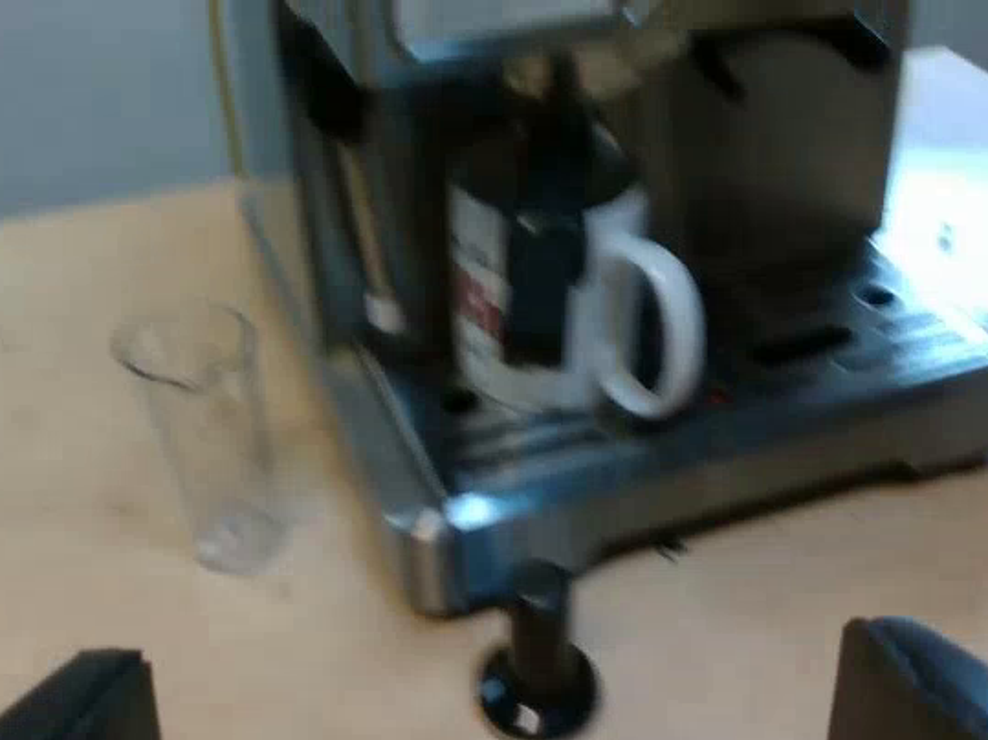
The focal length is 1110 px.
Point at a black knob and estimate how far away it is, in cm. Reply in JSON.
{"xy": [539, 685], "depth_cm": 42.4}
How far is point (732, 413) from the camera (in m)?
0.490
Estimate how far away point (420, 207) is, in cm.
48.2
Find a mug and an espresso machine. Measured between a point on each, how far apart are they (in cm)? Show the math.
Mug: at (596, 352), depth ~ 47.2 cm
Espresso machine: at (453, 471), depth ~ 46.3 cm
Difference in the image plane ~ 7.9 cm
Depth difference = 47.2 - 46.3 = 0.9 cm
Distance = sqrt(difference in the image plane**2 + depth difference**2) = sqrt(7.9**2 + 0.9**2) = 8.0 cm
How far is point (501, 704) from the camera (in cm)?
43.4
